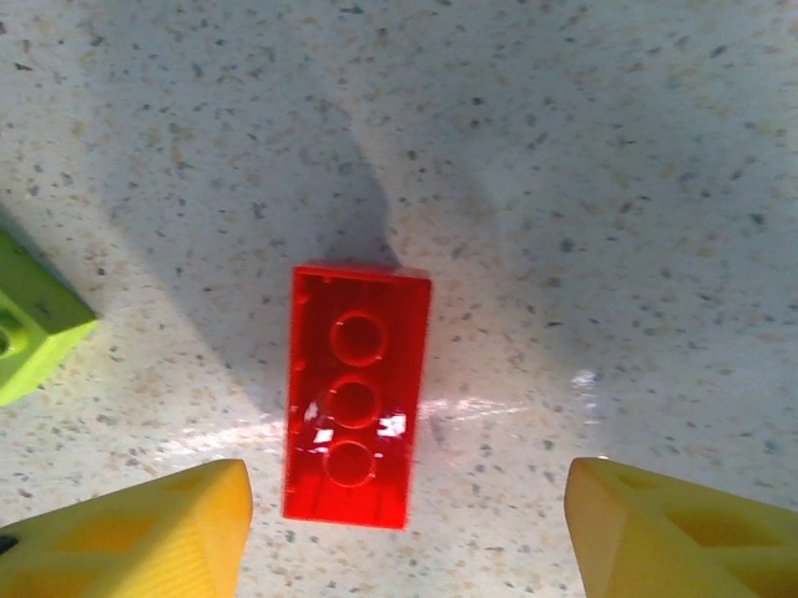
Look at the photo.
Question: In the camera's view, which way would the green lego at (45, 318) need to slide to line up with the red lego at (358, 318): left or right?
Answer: right

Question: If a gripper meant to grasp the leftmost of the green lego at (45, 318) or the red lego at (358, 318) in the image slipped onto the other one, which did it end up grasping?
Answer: the red lego

